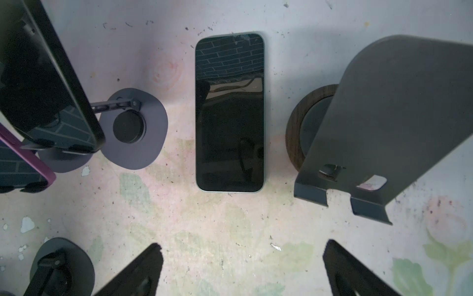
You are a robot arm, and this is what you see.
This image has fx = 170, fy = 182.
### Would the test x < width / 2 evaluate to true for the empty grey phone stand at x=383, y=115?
no

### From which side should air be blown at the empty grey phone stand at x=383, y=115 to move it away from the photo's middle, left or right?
left

